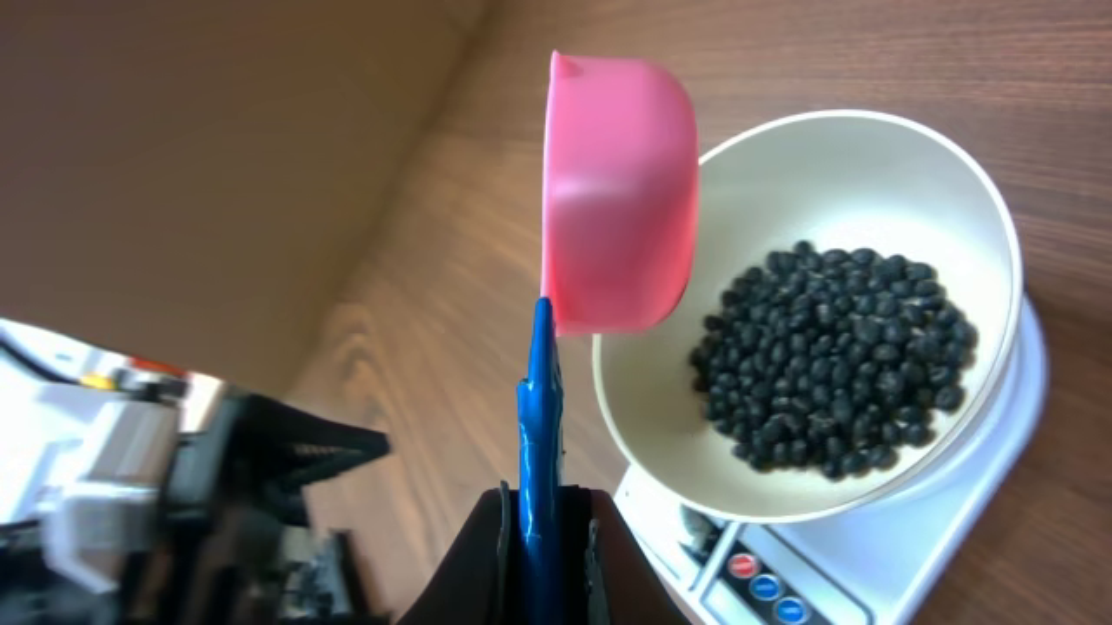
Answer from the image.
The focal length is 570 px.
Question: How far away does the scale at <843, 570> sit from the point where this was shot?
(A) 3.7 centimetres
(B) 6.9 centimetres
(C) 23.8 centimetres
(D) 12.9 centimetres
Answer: (C) 23.8 centimetres

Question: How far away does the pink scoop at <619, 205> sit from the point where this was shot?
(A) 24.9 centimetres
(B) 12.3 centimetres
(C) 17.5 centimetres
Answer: (B) 12.3 centimetres

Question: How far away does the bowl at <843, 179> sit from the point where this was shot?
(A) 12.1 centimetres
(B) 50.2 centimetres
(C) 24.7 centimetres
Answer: (C) 24.7 centimetres

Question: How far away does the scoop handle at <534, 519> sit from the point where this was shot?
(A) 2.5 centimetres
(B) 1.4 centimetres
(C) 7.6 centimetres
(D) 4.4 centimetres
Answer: (C) 7.6 centimetres

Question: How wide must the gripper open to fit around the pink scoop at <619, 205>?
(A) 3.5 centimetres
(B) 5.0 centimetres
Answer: (A) 3.5 centimetres

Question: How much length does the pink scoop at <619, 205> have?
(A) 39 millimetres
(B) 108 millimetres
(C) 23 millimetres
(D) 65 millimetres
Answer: (D) 65 millimetres

